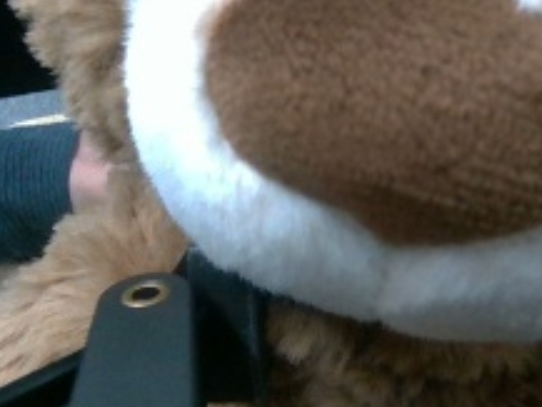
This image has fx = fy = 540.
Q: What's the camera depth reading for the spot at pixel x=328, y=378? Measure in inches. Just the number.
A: 3.3
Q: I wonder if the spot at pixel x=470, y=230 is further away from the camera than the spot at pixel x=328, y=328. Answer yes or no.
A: no
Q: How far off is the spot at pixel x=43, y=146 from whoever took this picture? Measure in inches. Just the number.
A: 12.7
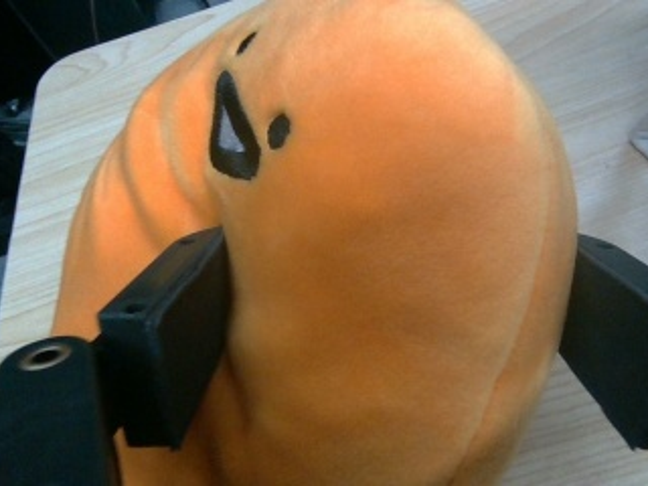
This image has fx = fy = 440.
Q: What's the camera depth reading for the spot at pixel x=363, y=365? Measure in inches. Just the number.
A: 2.8
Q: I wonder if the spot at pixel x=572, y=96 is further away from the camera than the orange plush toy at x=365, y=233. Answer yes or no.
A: yes
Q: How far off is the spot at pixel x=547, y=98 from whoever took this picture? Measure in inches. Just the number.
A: 7.6
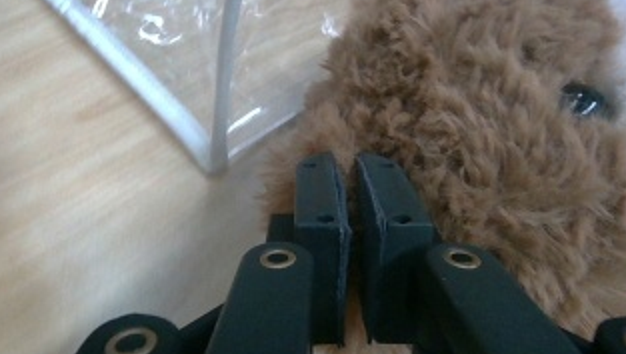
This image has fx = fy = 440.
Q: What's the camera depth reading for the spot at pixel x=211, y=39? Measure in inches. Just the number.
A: 8.8
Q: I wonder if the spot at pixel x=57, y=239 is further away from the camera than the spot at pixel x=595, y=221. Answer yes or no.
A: yes
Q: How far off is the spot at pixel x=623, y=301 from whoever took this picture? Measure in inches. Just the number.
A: 3.8
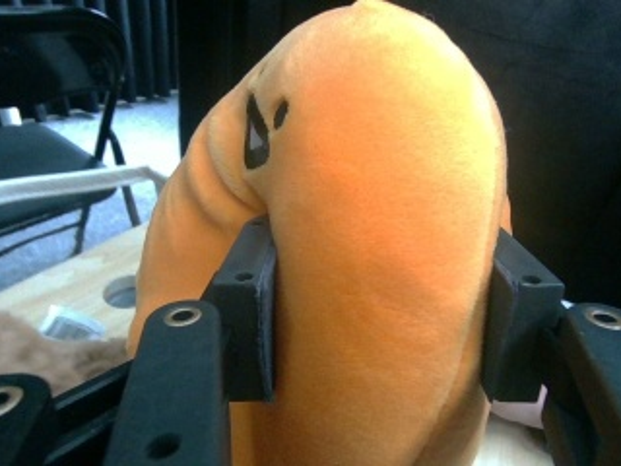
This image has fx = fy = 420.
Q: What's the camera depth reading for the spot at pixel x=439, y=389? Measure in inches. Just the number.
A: 3.1
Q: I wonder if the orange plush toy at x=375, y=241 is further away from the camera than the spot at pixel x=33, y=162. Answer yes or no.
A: no
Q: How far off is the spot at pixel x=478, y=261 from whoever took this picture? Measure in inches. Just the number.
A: 3.1
